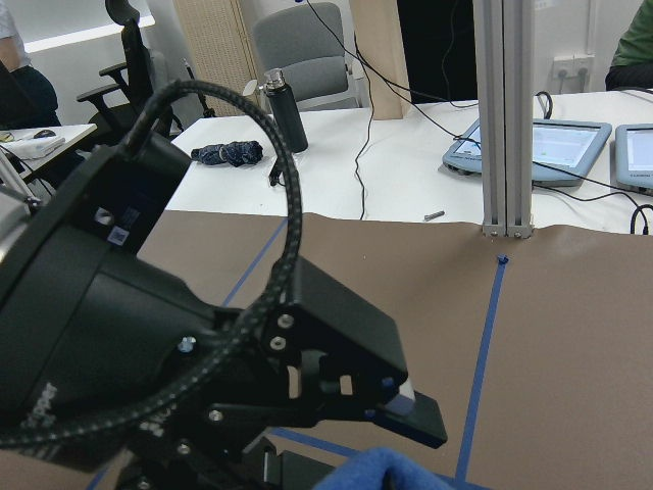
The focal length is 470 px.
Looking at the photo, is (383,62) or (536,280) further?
(383,62)

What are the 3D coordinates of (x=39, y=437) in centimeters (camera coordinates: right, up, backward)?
(-9.7, -6.5, -15.7)

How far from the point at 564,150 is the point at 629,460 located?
2.293 feet

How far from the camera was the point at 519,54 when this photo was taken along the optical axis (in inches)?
21.05

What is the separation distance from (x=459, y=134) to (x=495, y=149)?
610 millimetres

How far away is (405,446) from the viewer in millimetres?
497

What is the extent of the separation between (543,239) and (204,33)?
2.449m

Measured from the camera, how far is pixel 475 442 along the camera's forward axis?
48.4 centimetres

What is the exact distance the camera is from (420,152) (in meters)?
1.174

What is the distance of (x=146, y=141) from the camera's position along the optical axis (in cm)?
20.9

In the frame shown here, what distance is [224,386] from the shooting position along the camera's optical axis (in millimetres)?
200

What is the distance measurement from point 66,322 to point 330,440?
1.381 feet

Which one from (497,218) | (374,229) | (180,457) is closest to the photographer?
(180,457)

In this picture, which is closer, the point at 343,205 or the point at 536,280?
the point at 536,280

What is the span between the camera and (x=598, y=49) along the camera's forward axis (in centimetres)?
218.1

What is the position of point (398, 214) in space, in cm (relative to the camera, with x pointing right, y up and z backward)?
(15.0, 6.1, -99.8)

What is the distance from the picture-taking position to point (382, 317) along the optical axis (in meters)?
0.232

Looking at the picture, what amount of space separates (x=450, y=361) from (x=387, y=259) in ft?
0.704

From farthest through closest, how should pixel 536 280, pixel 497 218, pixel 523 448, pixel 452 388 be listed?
pixel 497 218 > pixel 536 280 > pixel 452 388 > pixel 523 448

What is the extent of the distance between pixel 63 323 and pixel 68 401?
0.091 ft

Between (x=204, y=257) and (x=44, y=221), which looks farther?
(x=204, y=257)

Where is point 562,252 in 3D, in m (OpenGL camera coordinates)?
(0.327, -0.013, -0.657)

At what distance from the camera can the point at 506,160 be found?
2.046 feet
